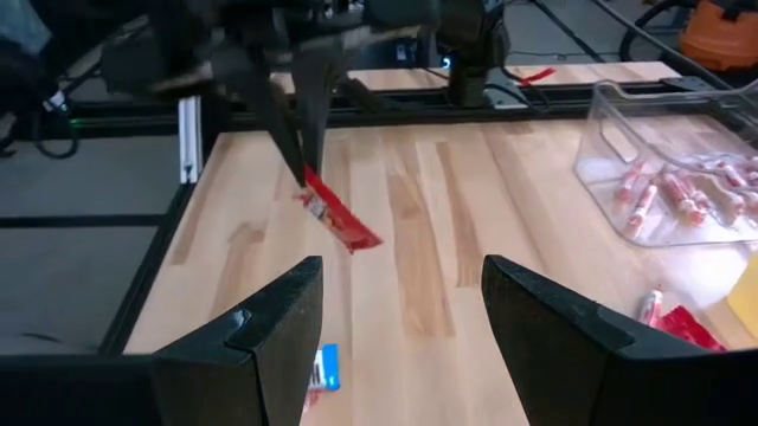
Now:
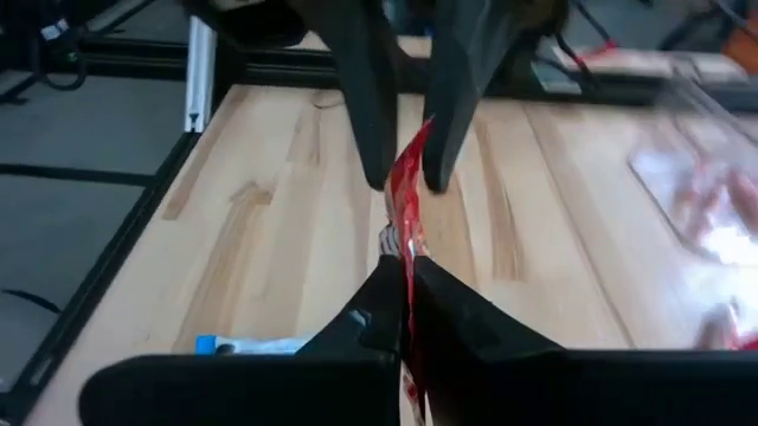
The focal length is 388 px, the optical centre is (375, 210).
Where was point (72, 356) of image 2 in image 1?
hidden
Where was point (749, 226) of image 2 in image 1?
[674, 216]
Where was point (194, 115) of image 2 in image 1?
[188, 167]
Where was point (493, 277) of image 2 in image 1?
[459, 283]
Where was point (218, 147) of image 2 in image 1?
[212, 194]
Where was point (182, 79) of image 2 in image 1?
[174, 133]
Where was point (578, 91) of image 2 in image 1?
[526, 111]
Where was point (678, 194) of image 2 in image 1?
[616, 194]
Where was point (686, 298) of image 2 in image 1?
[622, 284]
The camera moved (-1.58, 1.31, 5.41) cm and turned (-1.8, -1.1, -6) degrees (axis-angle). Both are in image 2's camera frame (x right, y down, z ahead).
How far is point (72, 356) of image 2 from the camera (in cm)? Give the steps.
Match in image 1: hidden, so can't triangulate
Estimated depth ≈ 24.1 cm
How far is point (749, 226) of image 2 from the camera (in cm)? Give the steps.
Match in image 1: (674, 216)
Lens distortion: small
With the camera's turn undone = (674, 216) rotated by (1.8, 1.1, 6) degrees = (684, 236)
Disparity in x = 684 - 749 = -65 px
Pixels from centre = 684 - 375 = 309 px
Depth = (focal length * move right - pixels from centre * move ahead) / disparity = (388 * (-1.58) - 309 * 5.41) / (-65) = (-613.04 - 1671.69) / (-65) = -2284.73 / (-65) = 35.1 cm
